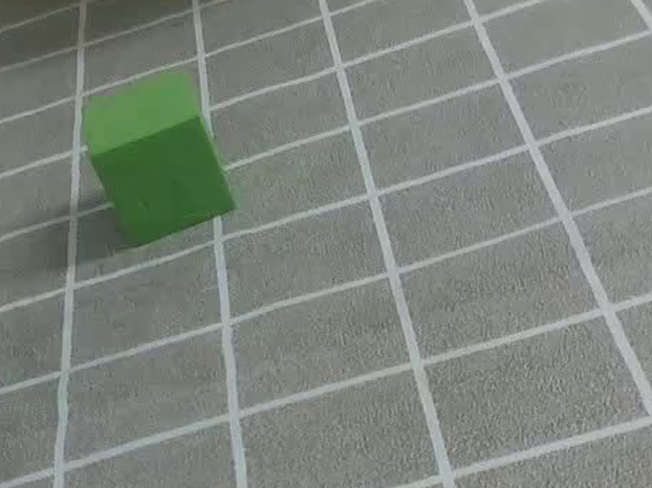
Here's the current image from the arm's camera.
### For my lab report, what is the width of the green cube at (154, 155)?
Around 1.3 inches, I'd say.

